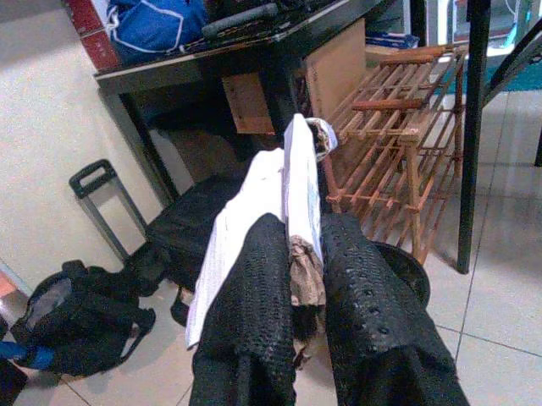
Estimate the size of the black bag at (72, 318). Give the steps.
Real span: about 33.4 cm
Edges: (27, 307), (143, 337)
Apparent span = sqrt((143 - 27)^2 + (337 - 307)^2) = 120 px
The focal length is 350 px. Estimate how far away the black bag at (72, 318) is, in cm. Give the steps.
Depth = focal length * real span / apparent span = 350 * 33.4 / 120 = 97.4 cm
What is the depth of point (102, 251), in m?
1.222
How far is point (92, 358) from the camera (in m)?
0.945
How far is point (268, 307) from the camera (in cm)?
6.2
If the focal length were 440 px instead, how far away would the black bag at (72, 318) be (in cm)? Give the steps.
Depth = focal length * real span / apparent span = 440 * 33.4 / 120 = 122.5 cm
